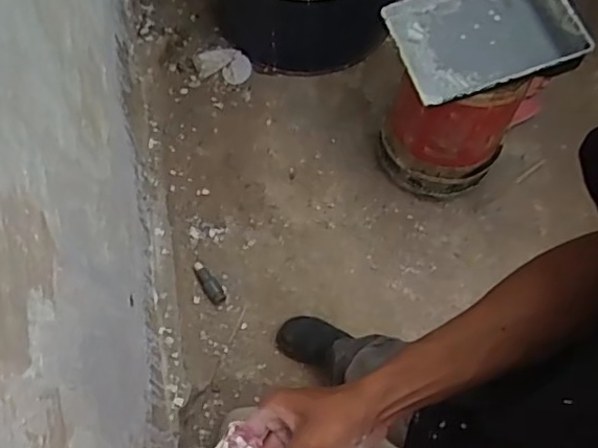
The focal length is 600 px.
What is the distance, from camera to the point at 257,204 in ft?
5.884

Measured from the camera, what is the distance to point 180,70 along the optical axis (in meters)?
1.984

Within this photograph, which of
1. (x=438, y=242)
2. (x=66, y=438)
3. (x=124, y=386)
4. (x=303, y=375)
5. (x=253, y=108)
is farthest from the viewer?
(x=253, y=108)

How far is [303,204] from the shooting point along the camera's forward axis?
1.799m

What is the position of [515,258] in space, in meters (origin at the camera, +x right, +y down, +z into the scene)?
(0.623, 0.099, 1.772)

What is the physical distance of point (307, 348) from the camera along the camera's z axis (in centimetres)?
158.7

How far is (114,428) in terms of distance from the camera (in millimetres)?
980

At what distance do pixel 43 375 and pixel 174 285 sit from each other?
88.6 cm

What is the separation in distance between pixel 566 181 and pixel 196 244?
112.2 centimetres

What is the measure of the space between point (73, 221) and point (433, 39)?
3.024 ft

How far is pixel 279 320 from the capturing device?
1.646m

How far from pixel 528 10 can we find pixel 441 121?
31.9 centimetres

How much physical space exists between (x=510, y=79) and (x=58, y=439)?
1116 mm

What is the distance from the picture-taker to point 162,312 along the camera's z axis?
1.497m

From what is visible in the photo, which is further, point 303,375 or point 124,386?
point 303,375

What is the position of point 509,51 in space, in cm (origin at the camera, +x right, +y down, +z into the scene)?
(46.0, -37.7, 136.1)

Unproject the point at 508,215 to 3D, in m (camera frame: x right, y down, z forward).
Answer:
(0.612, -0.025, 1.805)

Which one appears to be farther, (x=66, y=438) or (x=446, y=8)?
(x=446, y=8)

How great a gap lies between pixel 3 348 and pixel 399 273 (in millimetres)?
1247

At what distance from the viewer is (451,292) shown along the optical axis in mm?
1706

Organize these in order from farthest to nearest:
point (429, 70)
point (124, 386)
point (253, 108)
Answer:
point (253, 108) > point (429, 70) > point (124, 386)

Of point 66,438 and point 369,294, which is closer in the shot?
point 66,438

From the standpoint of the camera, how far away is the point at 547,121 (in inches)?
76.86
